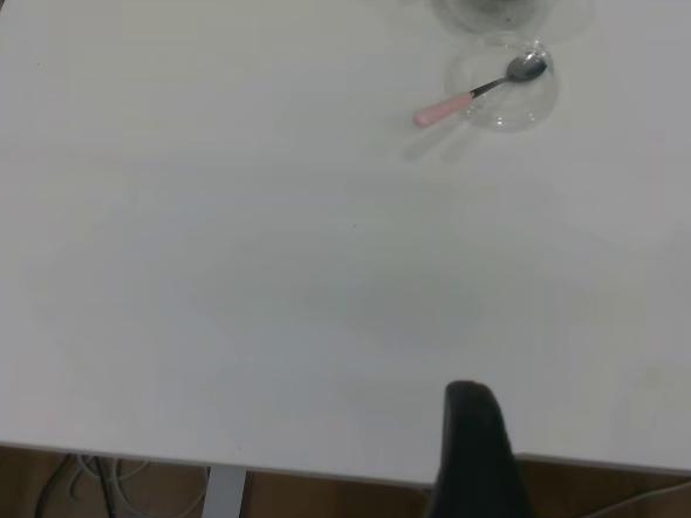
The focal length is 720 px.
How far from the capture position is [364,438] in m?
0.46

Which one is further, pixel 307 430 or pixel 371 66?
pixel 371 66

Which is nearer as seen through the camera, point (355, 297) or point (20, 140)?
point (355, 297)

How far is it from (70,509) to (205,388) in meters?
0.94

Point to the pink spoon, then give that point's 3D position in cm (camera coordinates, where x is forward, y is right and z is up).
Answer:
(469, 97), at (57.0, 9.8, 12.8)

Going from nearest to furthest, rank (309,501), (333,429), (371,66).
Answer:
1. (333,429)
2. (371,66)
3. (309,501)

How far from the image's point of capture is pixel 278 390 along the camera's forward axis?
47.5 cm

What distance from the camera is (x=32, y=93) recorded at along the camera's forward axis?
0.58m

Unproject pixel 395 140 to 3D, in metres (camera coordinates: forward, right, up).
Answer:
(0.558, 0.039, 0.093)

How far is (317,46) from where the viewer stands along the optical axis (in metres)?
0.60

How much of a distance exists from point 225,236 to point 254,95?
12.8cm

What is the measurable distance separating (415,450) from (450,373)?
1.262ft

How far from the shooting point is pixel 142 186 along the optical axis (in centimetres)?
54.5

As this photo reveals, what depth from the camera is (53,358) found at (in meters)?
0.49

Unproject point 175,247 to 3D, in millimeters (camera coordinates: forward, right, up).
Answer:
(523, -123, 8)

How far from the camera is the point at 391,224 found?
0.53 m

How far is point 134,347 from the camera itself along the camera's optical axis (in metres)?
0.49

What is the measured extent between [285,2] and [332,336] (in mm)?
306
